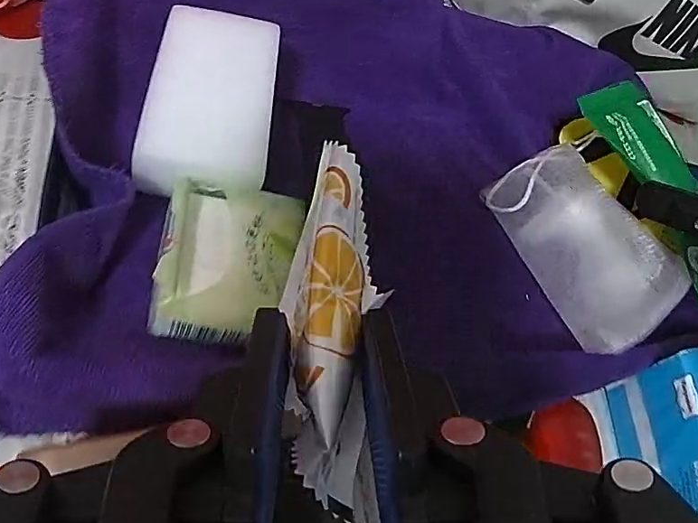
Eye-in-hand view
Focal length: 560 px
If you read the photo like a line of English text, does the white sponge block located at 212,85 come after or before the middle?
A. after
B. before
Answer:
B.
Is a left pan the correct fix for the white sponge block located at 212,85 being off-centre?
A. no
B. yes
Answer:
B.
